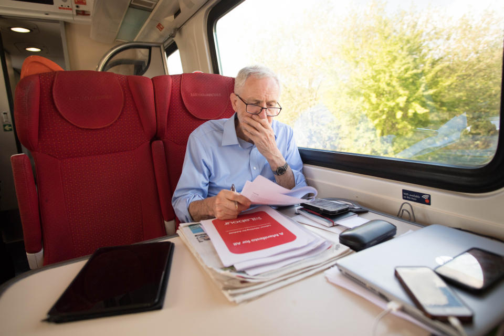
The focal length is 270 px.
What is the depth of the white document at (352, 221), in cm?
98.0
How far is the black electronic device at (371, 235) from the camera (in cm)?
78.1
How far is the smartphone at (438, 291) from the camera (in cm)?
48.5
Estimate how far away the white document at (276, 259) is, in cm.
69.0
